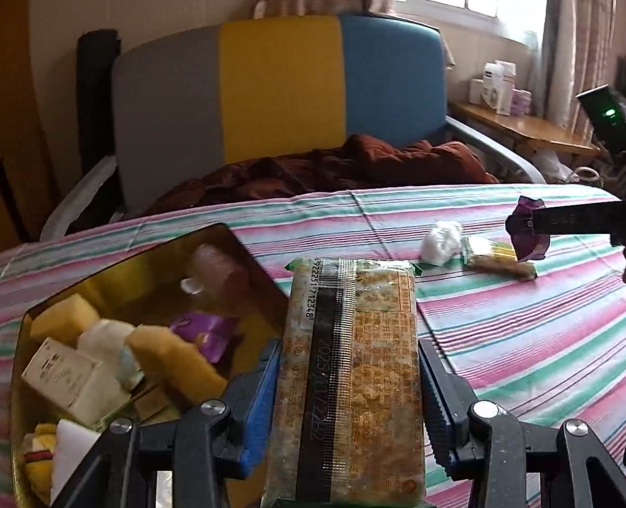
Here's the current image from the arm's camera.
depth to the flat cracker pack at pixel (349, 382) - 0.095 m
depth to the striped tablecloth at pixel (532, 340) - 0.257 m
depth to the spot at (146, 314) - 0.308 m
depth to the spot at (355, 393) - 0.093 m
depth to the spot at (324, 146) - 0.957 m
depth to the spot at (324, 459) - 0.080 m
